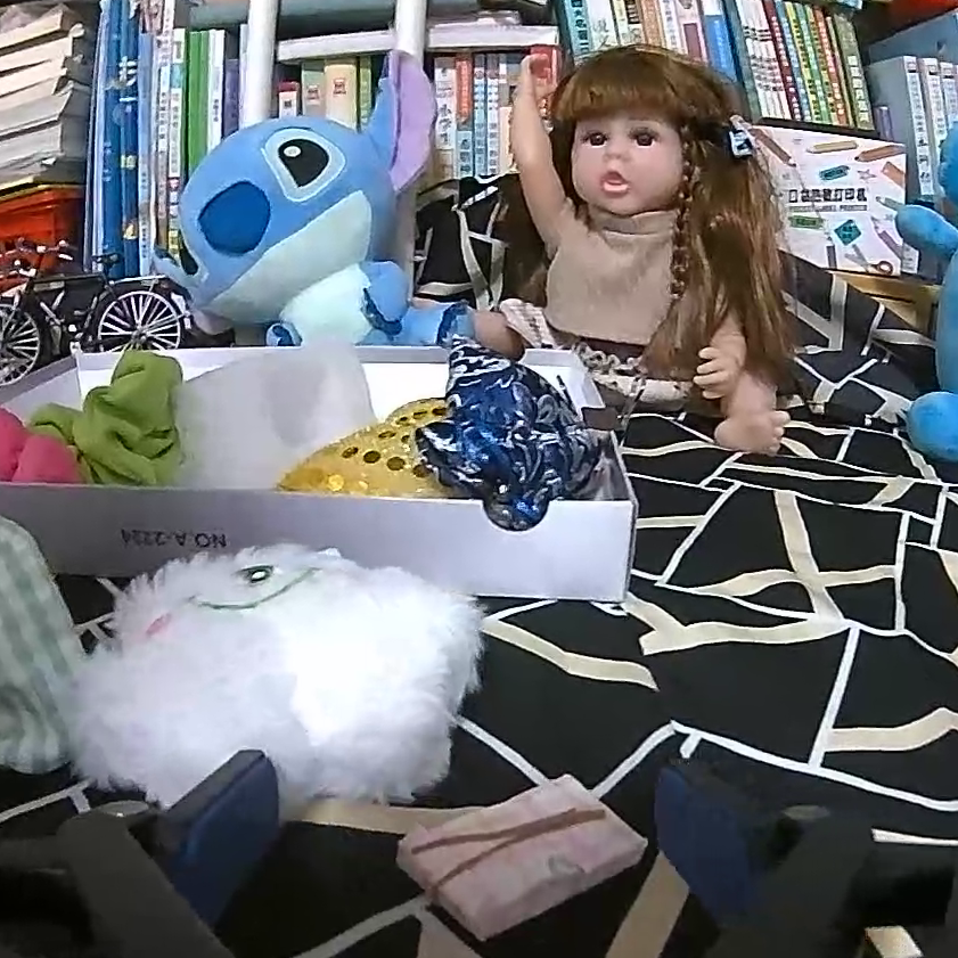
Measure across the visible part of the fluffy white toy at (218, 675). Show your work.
Real span ≈ 9.1 cm
Edge pixels: (79, 673), (474, 680)
Span in pixels = √((474 − 79)² + (680 − 673)²) = 395 px
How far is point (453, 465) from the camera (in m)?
0.263
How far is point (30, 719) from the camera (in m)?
0.172
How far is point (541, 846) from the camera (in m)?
0.170
